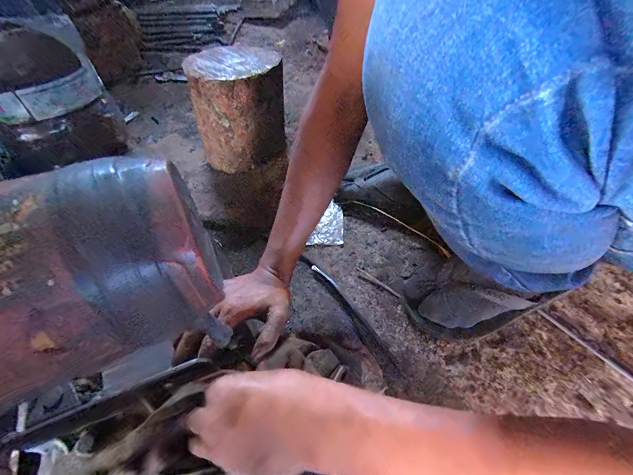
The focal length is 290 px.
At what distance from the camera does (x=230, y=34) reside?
1224 millimetres

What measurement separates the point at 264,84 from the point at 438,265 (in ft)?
1.495

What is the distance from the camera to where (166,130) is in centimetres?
79.9

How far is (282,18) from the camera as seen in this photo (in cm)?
127.1

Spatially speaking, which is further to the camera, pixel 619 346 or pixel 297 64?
pixel 297 64

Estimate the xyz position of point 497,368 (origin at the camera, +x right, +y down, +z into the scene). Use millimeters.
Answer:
(239, 174, 384)

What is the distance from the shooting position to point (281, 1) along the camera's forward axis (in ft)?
4.249

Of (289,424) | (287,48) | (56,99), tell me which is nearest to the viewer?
(289,424)

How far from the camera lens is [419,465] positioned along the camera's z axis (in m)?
0.167

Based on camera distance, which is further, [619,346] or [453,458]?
[619,346]

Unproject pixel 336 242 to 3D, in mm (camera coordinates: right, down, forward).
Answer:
(37, 9, 526)

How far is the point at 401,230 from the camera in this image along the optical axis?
20.75 inches

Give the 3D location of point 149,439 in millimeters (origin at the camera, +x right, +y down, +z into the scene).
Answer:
(-150, 181, 261)

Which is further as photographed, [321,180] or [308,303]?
[308,303]

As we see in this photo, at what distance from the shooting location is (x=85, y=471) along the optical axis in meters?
0.270

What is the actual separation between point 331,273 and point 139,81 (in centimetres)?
95.0

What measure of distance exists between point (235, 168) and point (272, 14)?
106.5 cm

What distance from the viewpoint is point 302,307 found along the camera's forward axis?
0.449 m

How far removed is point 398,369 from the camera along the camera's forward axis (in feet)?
1.267

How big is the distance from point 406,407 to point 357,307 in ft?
0.817

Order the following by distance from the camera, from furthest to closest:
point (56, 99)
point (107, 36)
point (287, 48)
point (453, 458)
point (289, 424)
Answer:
point (287, 48)
point (107, 36)
point (56, 99)
point (289, 424)
point (453, 458)

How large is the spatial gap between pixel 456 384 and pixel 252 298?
28.3cm

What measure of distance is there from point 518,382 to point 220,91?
0.639 m
